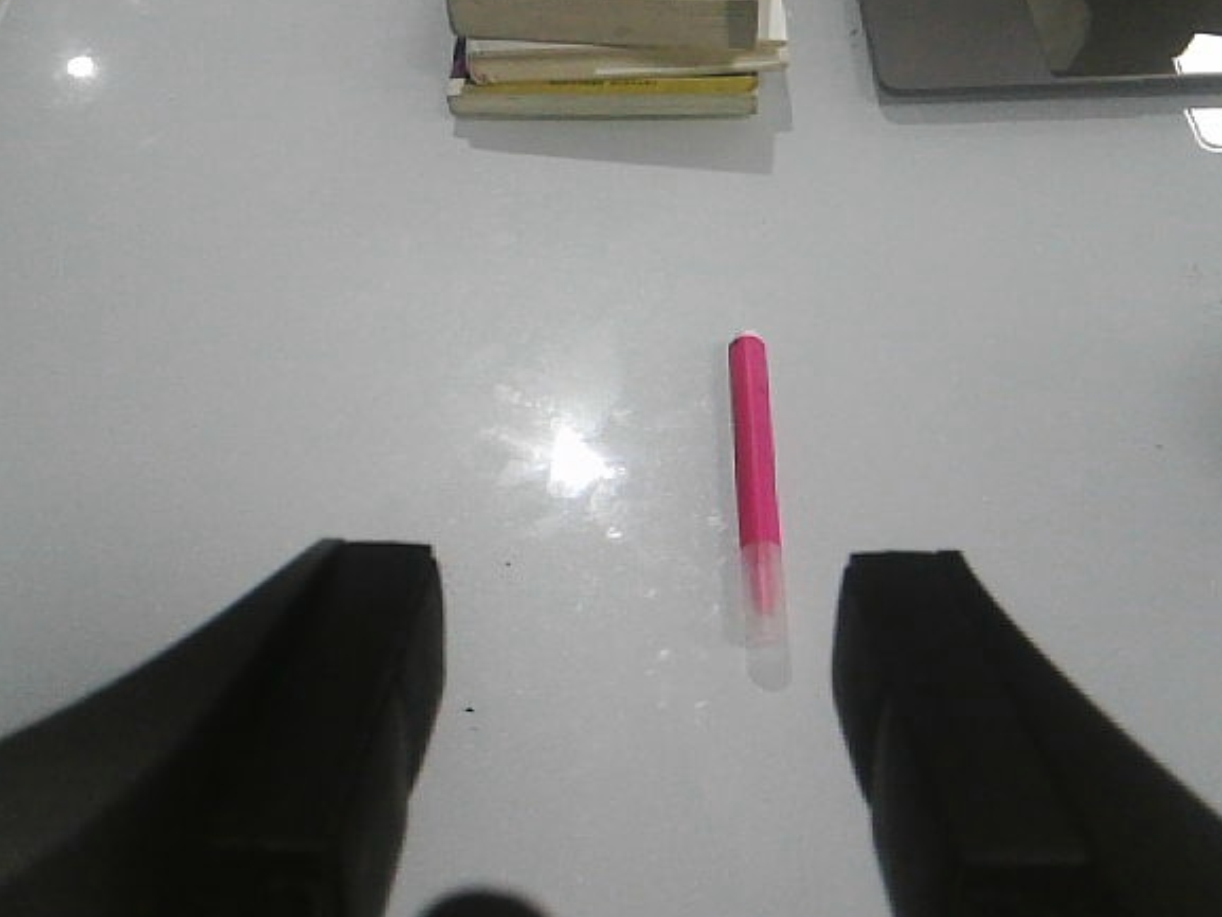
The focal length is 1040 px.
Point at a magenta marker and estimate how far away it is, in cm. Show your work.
Location: (755, 439)
Opposite edges: (746, 333), (767, 643)
Apparent size = sqrt((767 - 746)^2 + (643 - 333)^2) = 311 px
Actual size: about 12.4 cm
Depth = focal length * actual size / apparent size = 1040 * 12.4 / 311 = 41.5 cm
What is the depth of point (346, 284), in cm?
46.6
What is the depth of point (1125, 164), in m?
0.497
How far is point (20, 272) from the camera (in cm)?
47.4
